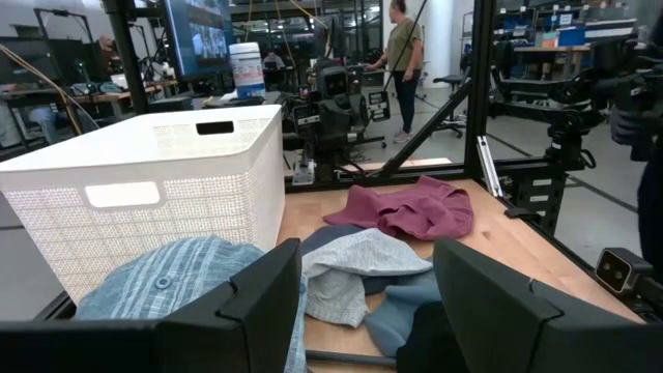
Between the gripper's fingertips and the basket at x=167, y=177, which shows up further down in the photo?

the gripper's fingertips

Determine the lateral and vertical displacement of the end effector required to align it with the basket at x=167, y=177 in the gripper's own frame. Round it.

left 20 centimeters; down 6 centimeters

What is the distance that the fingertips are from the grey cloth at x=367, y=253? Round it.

36 centimeters

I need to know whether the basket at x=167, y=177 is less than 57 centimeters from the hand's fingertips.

yes

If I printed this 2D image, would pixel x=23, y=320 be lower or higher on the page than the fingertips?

lower

